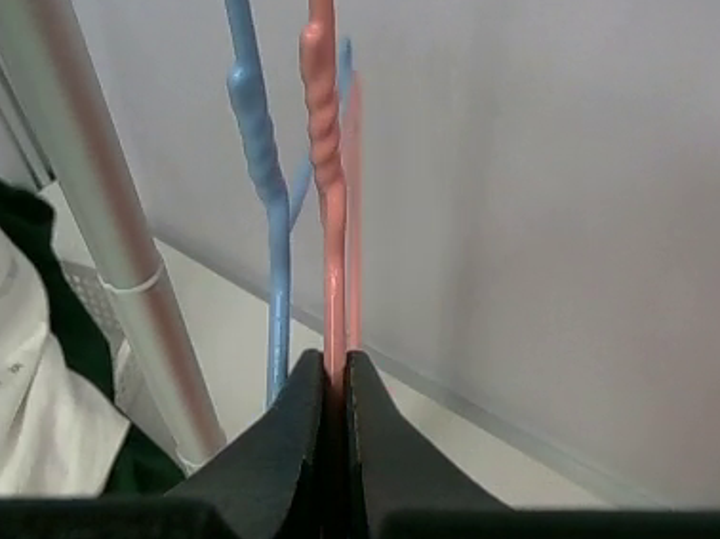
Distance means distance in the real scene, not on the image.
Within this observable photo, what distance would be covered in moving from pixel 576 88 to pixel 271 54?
0.21 m

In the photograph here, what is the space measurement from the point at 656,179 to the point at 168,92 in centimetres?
38.9

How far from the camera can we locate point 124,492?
0.50 metres

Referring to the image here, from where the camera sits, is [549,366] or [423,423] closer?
[549,366]

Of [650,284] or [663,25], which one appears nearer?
[663,25]

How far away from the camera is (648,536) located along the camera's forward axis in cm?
3.4

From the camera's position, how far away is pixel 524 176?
430 mm

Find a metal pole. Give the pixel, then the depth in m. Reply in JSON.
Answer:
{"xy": [50, 99], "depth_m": 0.183}

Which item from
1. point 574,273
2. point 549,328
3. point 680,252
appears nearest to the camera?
point 680,252

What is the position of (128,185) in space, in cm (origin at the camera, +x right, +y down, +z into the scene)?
(-6.7, -2.4, 21.5)

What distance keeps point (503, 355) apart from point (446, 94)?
22.3 centimetres

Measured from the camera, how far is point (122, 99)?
651 mm

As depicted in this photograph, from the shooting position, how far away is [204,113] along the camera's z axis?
1.924ft

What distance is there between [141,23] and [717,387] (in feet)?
1.55

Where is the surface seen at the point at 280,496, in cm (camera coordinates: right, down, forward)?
(-0.9, 2.4, 8.0)

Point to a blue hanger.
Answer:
[229,2]

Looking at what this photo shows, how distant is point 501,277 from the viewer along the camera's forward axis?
502 mm

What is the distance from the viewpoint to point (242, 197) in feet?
2.08

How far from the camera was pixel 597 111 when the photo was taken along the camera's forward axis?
1.218 feet
